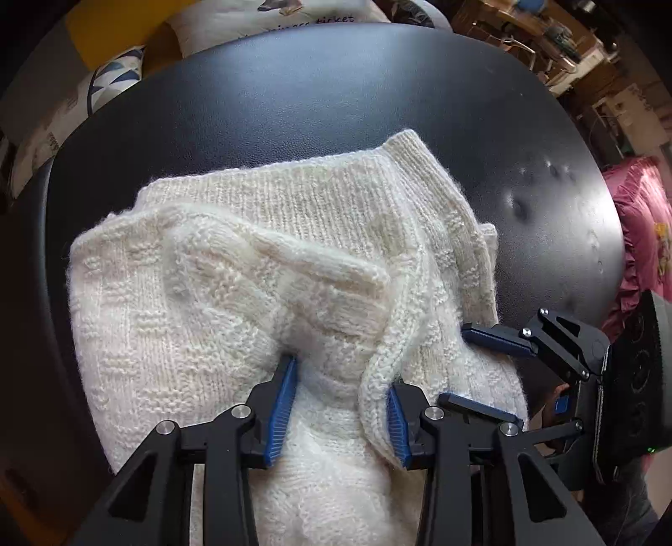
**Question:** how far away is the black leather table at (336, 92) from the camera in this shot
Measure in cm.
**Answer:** 21.0

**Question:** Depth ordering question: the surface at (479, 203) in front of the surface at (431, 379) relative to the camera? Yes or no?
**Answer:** No.

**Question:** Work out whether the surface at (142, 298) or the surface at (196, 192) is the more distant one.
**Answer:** surface at (196, 192)

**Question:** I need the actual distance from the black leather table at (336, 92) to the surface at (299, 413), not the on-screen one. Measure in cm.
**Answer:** 28.5

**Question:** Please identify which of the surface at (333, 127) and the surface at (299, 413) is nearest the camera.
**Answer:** surface at (299, 413)

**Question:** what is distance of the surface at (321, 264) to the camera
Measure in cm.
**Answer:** 12.2

